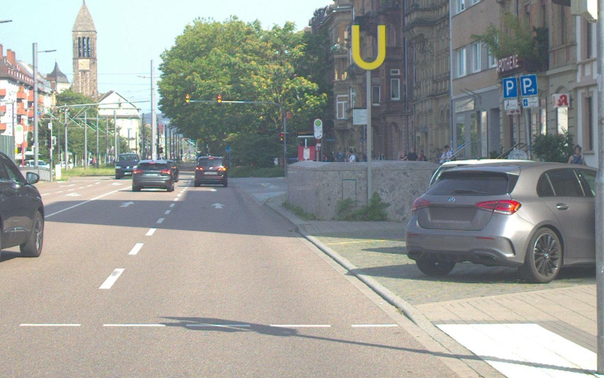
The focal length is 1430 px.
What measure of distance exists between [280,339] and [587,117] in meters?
42.2

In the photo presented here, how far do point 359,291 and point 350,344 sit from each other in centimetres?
458

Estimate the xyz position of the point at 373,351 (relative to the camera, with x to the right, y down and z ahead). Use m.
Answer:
(0.55, 1.24, 10.96)

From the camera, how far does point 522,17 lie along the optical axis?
56072 mm

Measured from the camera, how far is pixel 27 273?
703 inches

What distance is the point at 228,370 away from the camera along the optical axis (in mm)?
9888

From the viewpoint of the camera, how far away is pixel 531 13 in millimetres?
61472

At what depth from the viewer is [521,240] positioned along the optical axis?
16.2 m

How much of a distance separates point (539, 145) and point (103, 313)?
48909mm

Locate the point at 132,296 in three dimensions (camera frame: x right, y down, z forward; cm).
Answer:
(-179, 113, 1505)

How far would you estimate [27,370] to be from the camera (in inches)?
387

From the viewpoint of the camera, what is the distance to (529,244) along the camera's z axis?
16283 mm

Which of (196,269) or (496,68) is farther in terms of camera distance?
(496,68)

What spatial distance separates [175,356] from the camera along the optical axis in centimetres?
1055

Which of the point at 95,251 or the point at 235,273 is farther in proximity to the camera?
the point at 95,251

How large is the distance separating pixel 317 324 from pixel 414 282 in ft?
14.3

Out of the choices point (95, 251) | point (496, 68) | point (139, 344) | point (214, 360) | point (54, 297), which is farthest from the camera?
point (496, 68)

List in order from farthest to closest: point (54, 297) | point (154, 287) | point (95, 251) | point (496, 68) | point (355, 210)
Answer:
1. point (496, 68)
2. point (355, 210)
3. point (95, 251)
4. point (154, 287)
5. point (54, 297)

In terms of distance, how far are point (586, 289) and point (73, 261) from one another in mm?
7721

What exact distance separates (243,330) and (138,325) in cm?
100

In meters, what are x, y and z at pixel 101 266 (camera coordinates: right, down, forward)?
(-2.74, 1.04, 19.49)

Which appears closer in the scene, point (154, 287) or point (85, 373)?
point (85, 373)

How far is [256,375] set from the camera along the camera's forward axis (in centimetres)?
966
